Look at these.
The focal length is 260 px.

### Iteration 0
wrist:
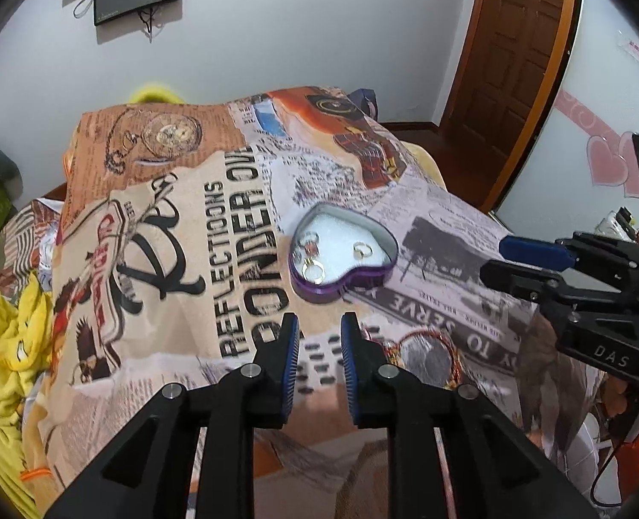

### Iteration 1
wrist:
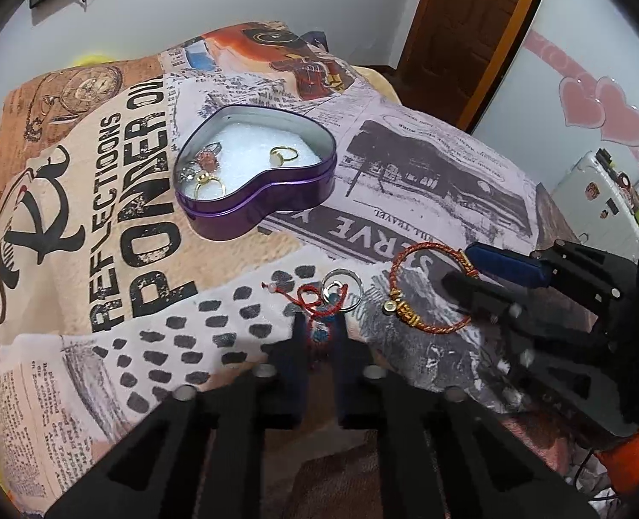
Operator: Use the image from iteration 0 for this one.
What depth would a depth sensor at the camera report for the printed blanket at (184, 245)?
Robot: About 24.6 cm
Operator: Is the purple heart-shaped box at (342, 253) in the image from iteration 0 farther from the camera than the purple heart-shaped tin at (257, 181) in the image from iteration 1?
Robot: Yes
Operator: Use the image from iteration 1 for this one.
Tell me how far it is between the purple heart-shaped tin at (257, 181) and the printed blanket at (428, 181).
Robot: About 12.6 cm
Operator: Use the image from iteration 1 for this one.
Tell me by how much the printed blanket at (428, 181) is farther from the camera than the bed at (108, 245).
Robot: About 5.6 cm
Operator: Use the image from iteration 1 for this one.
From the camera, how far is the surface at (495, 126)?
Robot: About 84.7 cm
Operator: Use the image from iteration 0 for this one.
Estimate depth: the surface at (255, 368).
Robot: About 7.7 cm
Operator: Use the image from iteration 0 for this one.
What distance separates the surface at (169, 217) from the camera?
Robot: About 25.5 cm
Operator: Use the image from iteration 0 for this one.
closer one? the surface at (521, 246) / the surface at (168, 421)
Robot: The surface at (168, 421)
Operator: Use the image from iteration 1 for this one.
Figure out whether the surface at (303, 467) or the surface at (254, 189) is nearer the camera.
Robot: The surface at (303, 467)
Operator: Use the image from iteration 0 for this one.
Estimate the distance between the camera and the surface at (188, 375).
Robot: About 15.5 cm
